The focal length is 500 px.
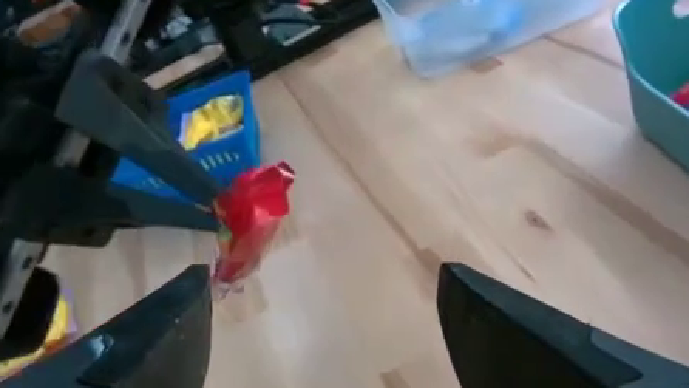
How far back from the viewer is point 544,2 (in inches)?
17.51

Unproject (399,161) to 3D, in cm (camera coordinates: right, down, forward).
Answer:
(4.1, -2.5, 39.8)

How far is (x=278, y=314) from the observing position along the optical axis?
322mm

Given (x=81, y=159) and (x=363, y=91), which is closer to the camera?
(x=81, y=159)

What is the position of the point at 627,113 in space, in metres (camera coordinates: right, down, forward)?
(0.190, -0.054, 0.361)

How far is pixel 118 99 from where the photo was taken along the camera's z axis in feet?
0.574

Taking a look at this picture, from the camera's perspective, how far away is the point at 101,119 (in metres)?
0.173

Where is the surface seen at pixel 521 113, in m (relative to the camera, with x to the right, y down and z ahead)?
(0.132, -0.060, 0.396)

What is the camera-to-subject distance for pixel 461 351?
0.100m

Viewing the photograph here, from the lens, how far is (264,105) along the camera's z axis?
21.14 inches

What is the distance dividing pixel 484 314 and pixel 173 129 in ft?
1.481

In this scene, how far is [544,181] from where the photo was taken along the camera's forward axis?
33.9cm

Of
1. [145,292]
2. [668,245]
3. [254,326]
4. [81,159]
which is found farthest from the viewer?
[145,292]

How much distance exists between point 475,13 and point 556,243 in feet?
0.752

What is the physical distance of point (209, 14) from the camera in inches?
21.50

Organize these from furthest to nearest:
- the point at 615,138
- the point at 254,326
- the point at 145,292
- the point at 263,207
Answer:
the point at 145,292 > the point at 615,138 > the point at 254,326 > the point at 263,207

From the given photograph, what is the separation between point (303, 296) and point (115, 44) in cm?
19.5

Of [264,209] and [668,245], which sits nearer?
[264,209]

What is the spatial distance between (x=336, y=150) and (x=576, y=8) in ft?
0.787

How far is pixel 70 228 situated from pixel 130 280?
0.741ft

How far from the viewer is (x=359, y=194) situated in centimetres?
38.5

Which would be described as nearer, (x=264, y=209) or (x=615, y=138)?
(x=264, y=209)

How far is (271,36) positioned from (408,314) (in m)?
0.401
